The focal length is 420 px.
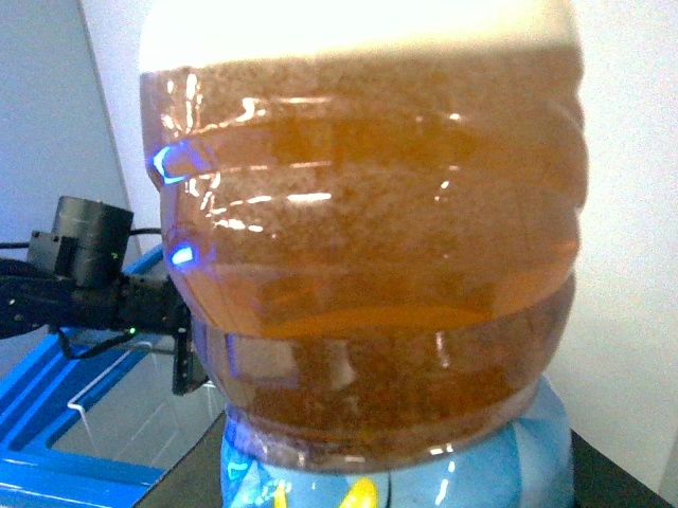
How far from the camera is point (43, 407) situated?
0.511m

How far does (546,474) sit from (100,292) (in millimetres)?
350

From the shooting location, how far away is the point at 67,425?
0.531 m

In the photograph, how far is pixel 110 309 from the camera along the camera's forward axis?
0.347m

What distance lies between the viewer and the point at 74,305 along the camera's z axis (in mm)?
330

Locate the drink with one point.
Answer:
[360, 275]

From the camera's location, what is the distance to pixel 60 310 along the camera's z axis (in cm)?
32.5

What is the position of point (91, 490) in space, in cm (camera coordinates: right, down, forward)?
(-22.9, 21.4, 38.5)

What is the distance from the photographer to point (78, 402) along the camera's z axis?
21.66 inches

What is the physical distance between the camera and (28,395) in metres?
0.500

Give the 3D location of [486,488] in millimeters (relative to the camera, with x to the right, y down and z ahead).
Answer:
(28, 44, 79)

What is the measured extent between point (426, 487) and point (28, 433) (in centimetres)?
57.4

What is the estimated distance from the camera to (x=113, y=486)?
0.387 m
